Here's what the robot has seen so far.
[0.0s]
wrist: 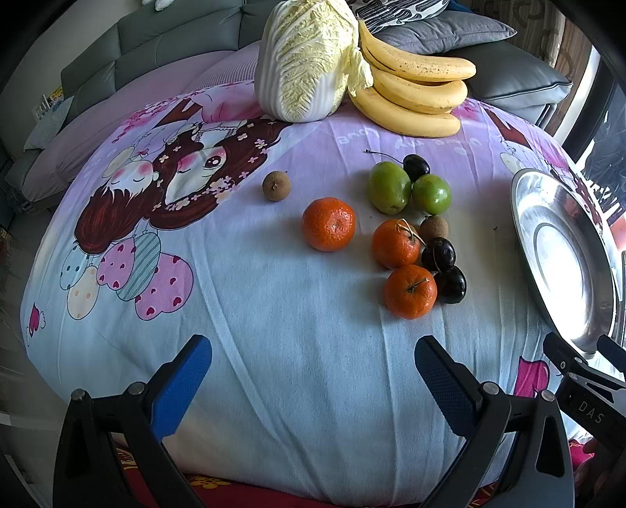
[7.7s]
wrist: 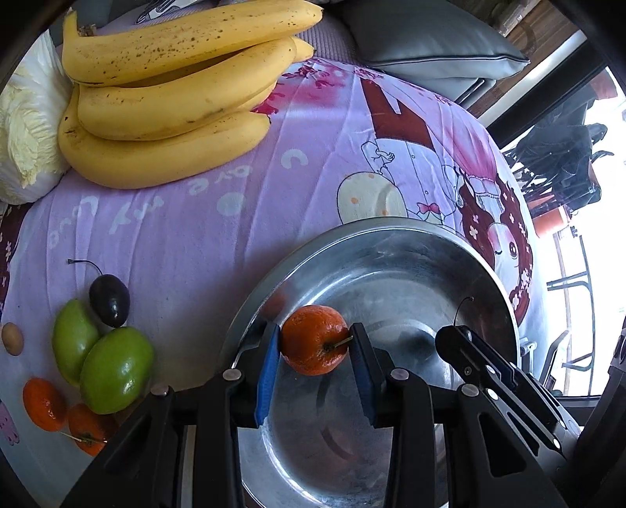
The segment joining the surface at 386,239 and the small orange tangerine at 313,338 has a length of 74mm.
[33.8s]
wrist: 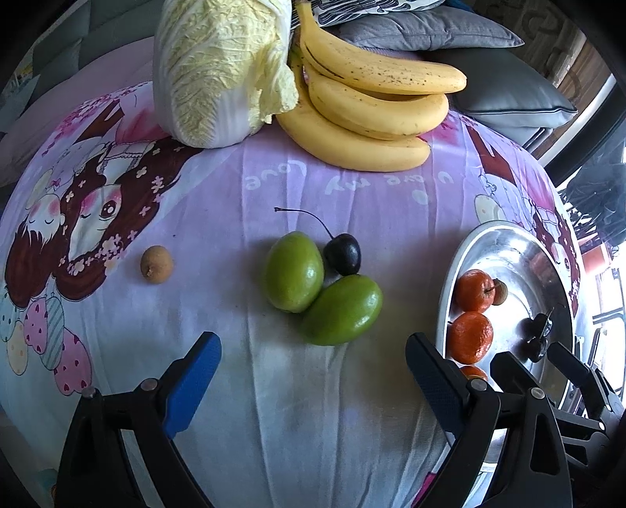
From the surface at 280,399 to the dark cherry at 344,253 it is 104mm.
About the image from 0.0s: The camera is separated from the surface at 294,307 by 168mm.
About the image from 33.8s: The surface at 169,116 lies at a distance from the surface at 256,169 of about 93mm.
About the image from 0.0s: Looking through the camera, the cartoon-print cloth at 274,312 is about 167mm away.
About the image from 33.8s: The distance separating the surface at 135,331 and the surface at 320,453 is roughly 157mm.
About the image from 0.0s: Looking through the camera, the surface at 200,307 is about 171mm away.
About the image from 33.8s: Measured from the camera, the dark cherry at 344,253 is 155mm away.
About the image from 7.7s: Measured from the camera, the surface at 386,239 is 141mm away.
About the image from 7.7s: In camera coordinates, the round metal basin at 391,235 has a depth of 139mm.
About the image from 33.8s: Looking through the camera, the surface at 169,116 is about 140mm away.
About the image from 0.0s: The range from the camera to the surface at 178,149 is 253mm.
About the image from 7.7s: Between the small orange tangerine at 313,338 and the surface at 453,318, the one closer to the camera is the small orange tangerine at 313,338.
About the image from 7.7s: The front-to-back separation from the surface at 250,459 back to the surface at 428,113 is 140mm.
